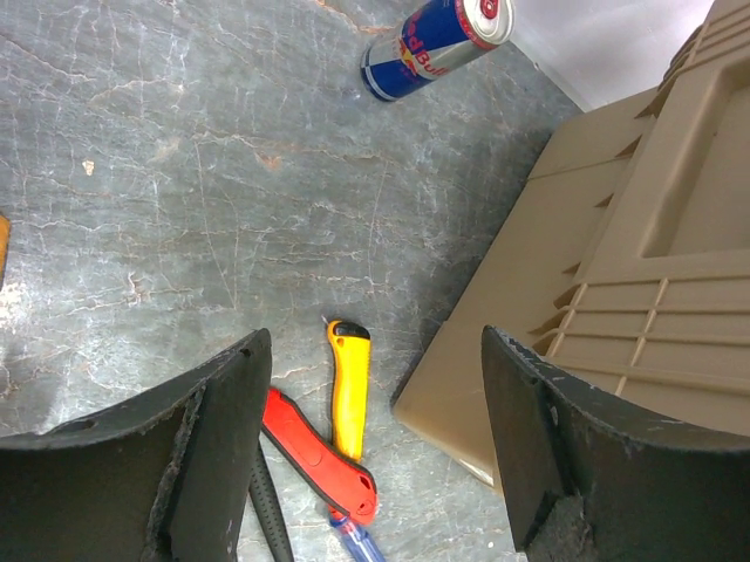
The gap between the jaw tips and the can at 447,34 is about 26 cm.
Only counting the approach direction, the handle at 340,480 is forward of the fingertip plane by 4 cm.
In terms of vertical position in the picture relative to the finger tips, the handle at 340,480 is further down.
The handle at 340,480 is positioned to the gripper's left.
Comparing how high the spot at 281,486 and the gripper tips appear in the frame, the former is lower.
